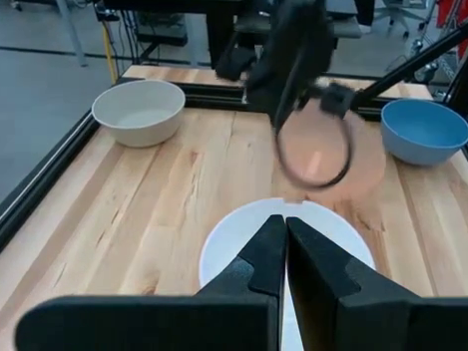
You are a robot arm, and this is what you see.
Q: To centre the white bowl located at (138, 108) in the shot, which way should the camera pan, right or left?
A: left
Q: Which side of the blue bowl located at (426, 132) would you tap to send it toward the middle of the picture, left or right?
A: right
